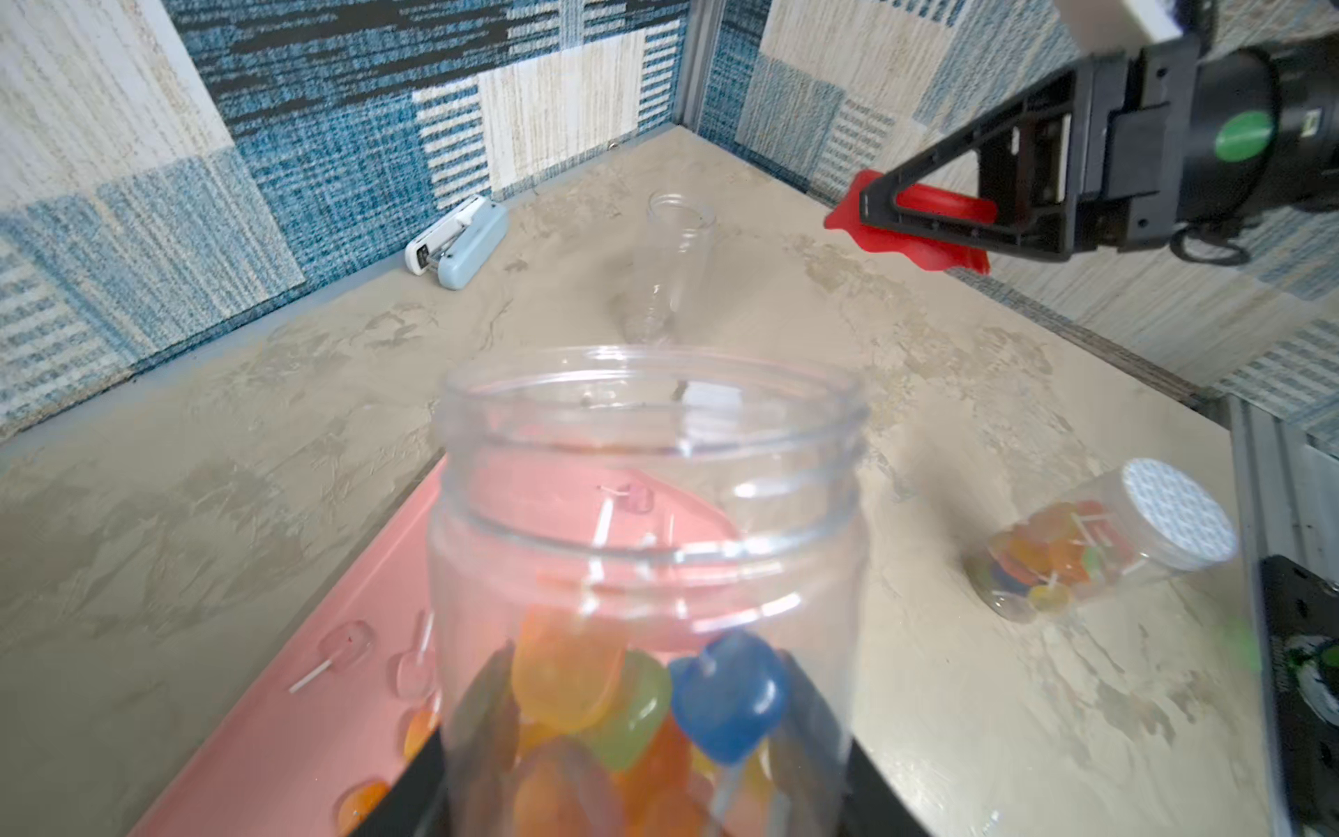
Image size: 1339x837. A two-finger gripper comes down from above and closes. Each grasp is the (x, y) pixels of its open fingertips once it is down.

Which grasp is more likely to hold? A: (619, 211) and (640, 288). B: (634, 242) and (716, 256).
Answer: B

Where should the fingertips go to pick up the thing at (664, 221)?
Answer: [[628, 239], [722, 260]]

